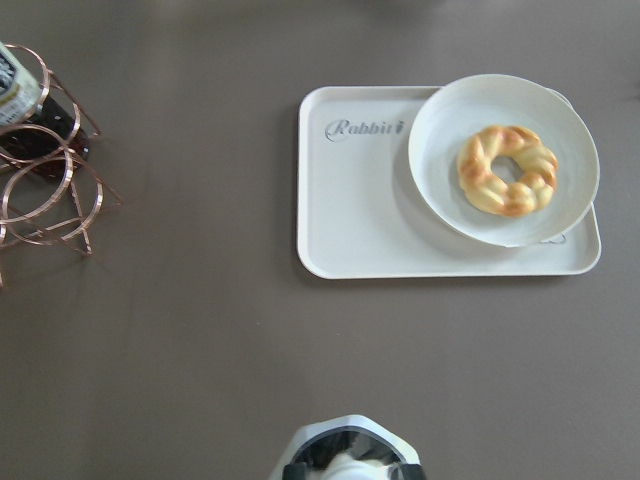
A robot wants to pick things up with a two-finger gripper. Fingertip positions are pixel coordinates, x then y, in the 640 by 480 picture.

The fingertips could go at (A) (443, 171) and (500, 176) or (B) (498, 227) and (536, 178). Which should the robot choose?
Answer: A

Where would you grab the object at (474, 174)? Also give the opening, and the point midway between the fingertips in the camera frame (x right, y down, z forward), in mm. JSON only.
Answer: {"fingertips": [[503, 167], [526, 236]], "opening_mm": 79, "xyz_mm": [204, -44, 488]}

